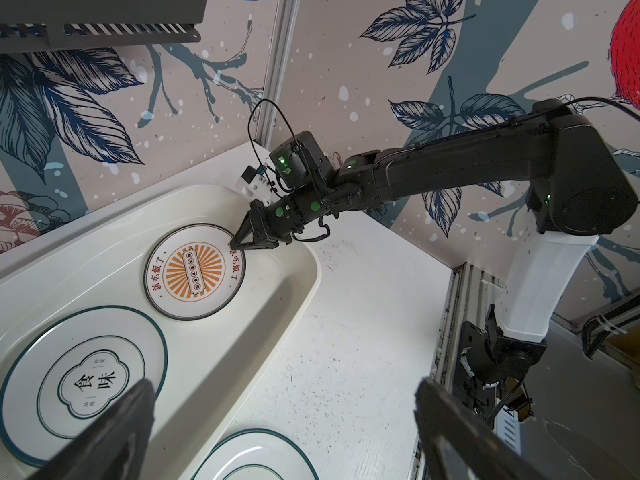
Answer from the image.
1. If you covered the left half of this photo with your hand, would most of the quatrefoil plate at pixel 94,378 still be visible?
no
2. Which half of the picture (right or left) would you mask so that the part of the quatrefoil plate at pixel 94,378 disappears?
left
